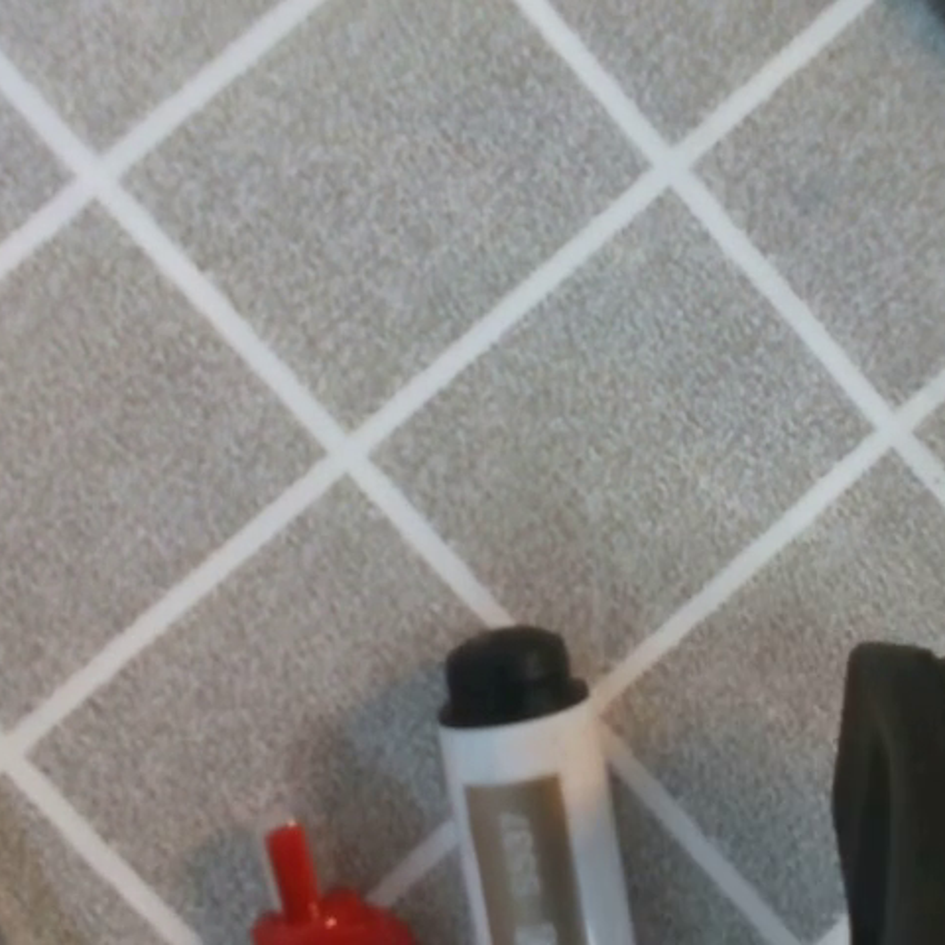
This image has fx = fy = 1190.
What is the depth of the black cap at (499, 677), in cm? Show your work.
Physical span ≈ 1.3 cm
Edge pixels: (448, 686), (570, 665)
Span in pixels = √((570 − 448)² + (686 − 665)²) = 124 px
Depth = focal length × physical span / span in pixels = 1190 × 1.3 / 124 = 12.5 cm
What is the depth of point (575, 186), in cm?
13.2
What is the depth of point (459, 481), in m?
0.131
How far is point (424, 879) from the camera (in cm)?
13.1
